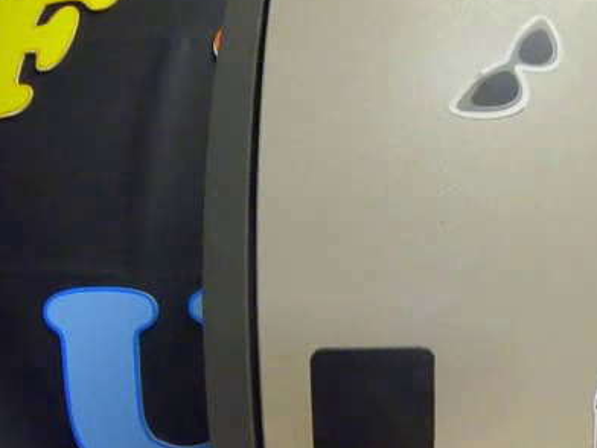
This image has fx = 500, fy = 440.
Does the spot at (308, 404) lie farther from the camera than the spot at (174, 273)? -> no
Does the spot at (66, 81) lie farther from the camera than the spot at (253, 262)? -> yes
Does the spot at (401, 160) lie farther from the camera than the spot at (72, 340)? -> no
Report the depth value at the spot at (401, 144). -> about 0.155 m
